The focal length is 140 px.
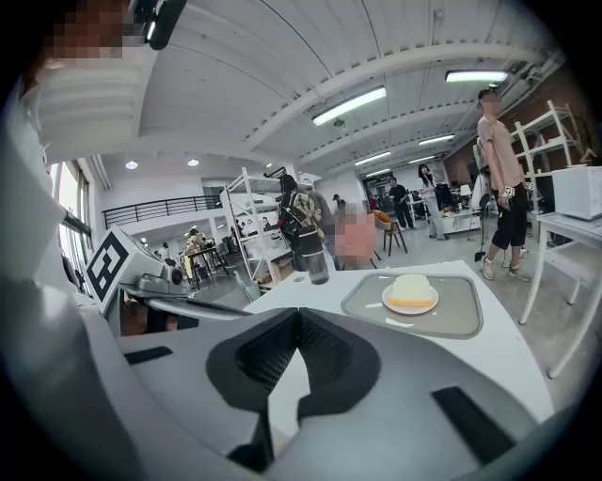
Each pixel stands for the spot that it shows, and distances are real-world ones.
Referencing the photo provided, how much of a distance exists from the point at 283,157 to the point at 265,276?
9.884ft

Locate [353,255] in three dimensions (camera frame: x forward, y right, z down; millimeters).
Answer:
(2185, 832, 284)

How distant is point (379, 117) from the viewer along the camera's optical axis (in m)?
2.481

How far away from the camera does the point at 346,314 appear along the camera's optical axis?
357 mm

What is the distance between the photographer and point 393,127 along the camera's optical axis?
2579 mm

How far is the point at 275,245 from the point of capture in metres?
2.227

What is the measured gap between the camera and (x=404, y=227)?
3741 millimetres

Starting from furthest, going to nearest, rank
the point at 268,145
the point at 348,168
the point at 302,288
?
the point at 348,168, the point at 268,145, the point at 302,288

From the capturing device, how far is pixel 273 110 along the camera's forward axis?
186.1cm

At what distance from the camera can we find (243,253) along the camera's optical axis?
2.300m

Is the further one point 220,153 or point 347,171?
point 347,171

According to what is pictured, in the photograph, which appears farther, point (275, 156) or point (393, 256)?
point (275, 156)

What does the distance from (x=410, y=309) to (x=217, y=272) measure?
168.10 inches

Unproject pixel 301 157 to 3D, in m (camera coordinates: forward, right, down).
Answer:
(3.994, 0.011, -2.438)

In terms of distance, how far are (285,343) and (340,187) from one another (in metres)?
5.639

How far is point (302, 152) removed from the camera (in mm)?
3719

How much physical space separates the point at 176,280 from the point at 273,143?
3.610m
